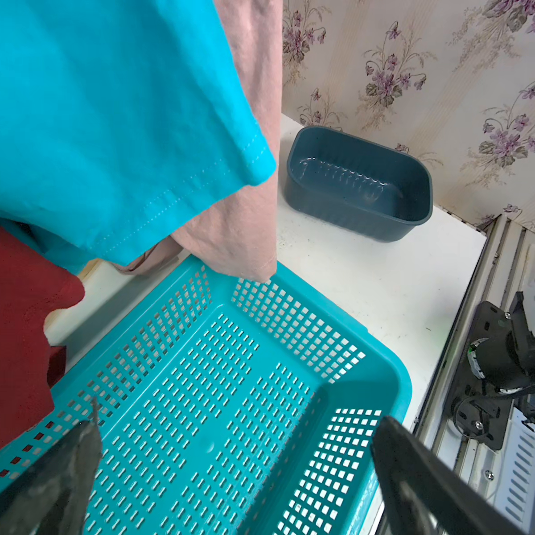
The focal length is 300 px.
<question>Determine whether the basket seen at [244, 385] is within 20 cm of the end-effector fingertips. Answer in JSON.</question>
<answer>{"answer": false}</answer>
